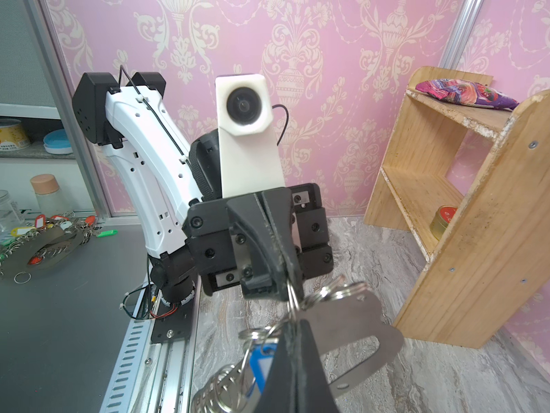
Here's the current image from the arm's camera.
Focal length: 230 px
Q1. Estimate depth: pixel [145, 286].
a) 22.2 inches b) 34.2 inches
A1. a

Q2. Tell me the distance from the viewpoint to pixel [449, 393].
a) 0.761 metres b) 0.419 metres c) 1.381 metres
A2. b

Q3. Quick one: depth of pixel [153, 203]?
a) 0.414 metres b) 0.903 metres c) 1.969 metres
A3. a

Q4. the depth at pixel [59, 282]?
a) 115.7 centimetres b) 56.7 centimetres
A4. b

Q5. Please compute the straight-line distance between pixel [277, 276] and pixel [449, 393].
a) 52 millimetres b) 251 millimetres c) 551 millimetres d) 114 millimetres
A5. c

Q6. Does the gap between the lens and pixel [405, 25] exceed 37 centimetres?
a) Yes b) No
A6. a

